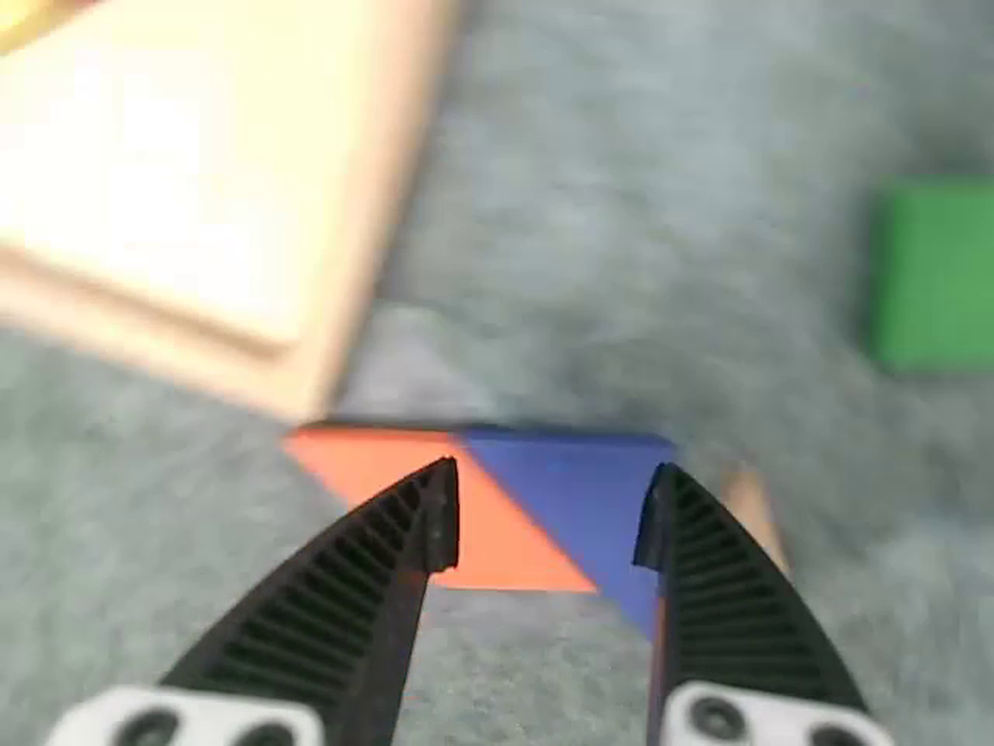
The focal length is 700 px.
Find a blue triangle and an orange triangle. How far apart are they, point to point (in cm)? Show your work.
Blue triangle: pixel (581, 485), depth ~ 15.5 cm
Orange triangle: pixel (505, 552), depth ~ 16.2 cm
Difference across the image ~ 2.3 cm
Depth difference = 16.2 - 15.5 = 0.7 cm
Total distance = sqrt(difference across the image**2 + depth difference**2) = sqrt(2.3**2 + 0.7**2) = 2.4 cm
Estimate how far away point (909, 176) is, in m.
0.140
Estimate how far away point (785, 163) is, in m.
0.139
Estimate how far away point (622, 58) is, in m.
0.133
